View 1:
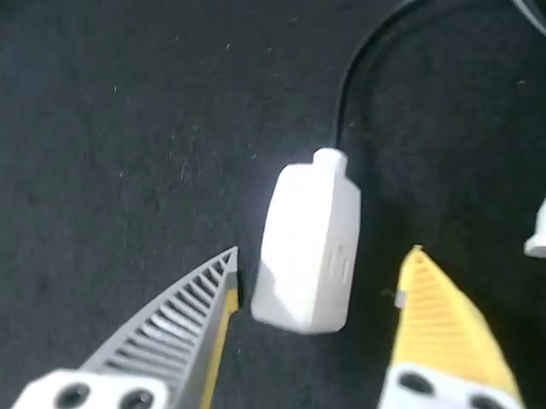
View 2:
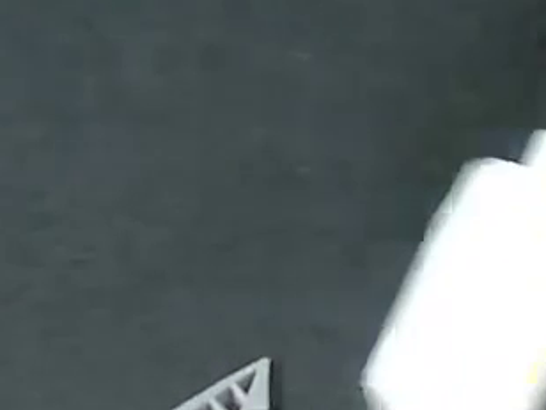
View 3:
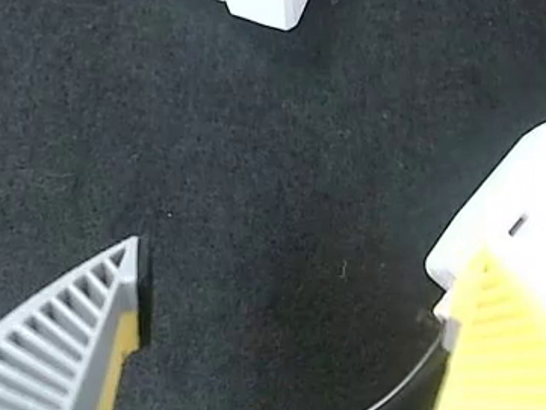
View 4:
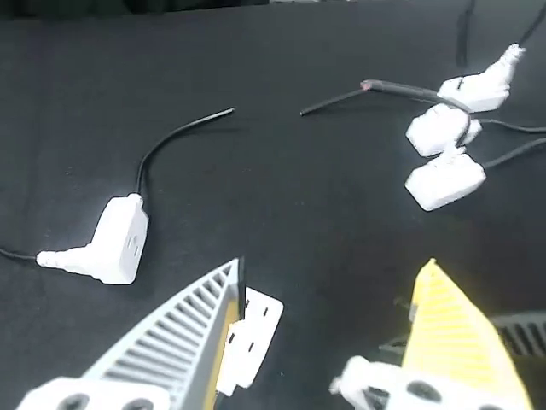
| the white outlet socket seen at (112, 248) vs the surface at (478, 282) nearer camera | the white outlet socket seen at (112, 248) |
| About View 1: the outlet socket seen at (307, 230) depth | 0.116m |
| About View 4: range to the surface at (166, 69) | 0.352m |
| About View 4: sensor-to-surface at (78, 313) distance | 0.237m |
